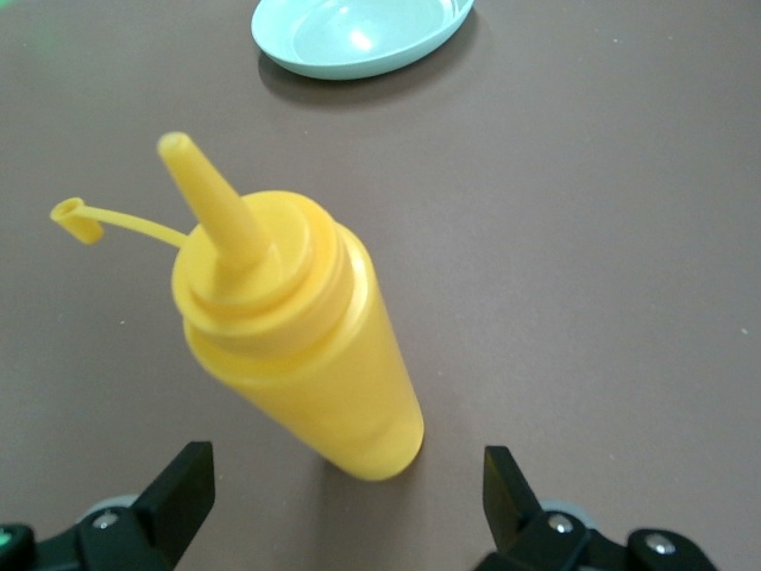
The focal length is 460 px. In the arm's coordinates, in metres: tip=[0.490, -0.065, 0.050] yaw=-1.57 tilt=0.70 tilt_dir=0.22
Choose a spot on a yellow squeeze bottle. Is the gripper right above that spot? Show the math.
Yellow squeeze bottle: at (297, 346)
Where the gripper would land: (353, 455)
Error right in the image ≈ 0.009 m (measured parallel to the ground, though from here the point appears left of the landing spot)
Error up in the image ≈ 0.003 m
Image right, in the arm's axes = (cos(yaw), sin(yaw)) = (cos(-1.57), sin(-1.57)) = (0.001, -1.000)
Image up, in the arm's axes = (-sin(yaw), cos(yaw)) = (1.000, 0.001)
Move = error right × image right + error up × image up = 0.009 × (0.001, -1.000) + 0.003 × (1.000, 0.001) = (0.003, -0.009) m
New position = tip + move = (0.490, -0.065) + (0.003, -0.009) = (0.493, -0.074) m
Distance to move = √(0.003² + (-0.009)²) = 0.009 m
Lined up (within 0.02 m)? 0.009 < 0.02, so yes
